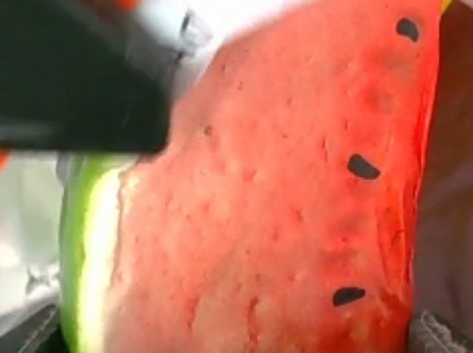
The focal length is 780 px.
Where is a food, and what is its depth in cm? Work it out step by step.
Location: (238, 264)
Endpoints: (65, 312), (408, 317)
Span in pixels = √((408 − 65)² + (317 − 312)²) = 343 px
Actual span ≈ 5.2 cm
Depth = focal length × actual span ÷ span in pixels = 780 × 5.2 ÷ 343 = 11.8 cm
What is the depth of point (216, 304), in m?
0.109
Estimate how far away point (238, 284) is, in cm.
10.9
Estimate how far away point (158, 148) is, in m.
0.095
